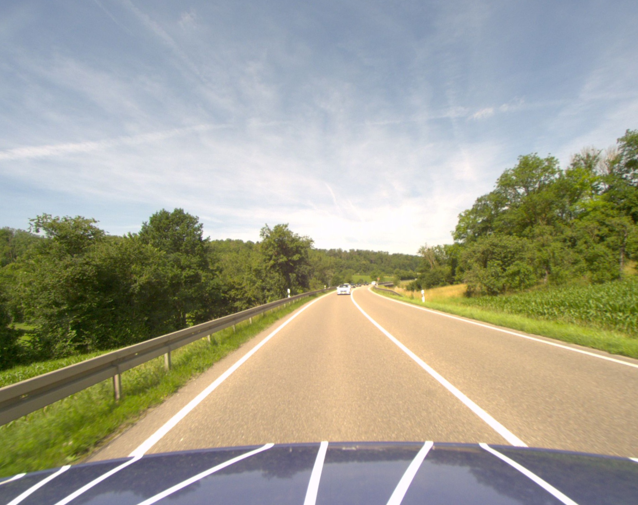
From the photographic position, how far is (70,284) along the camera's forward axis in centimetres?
1906

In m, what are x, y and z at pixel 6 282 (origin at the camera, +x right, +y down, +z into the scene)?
(-19.65, 1.96, 19.77)

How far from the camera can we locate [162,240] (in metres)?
51.9

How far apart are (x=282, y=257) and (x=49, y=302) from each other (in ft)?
58.5

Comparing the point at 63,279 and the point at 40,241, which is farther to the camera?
the point at 40,241

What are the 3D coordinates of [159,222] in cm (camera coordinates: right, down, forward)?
(-2687, -483, 5361)

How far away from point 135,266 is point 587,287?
37.8 m

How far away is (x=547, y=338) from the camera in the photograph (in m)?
7.93

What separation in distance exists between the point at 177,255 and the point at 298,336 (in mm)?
46311

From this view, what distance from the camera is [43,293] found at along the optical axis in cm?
2128

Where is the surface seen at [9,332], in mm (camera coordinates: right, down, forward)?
(-17596, 4619, 17568)

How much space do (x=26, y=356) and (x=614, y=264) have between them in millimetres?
46836

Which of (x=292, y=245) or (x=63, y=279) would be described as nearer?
(x=63, y=279)

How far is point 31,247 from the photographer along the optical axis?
2088 centimetres

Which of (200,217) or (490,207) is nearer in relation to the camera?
(200,217)

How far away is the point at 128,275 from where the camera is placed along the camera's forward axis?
24.4 meters

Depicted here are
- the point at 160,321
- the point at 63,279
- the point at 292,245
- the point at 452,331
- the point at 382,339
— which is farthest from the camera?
the point at 292,245

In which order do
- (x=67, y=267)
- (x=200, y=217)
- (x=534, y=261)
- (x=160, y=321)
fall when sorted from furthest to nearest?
1. (x=200, y=217)
2. (x=534, y=261)
3. (x=160, y=321)
4. (x=67, y=267)

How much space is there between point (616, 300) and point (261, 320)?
1984 centimetres

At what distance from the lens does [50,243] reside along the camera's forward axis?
20532 millimetres

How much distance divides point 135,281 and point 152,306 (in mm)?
2562

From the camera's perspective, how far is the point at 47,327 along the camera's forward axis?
19520 millimetres

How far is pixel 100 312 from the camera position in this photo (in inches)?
860
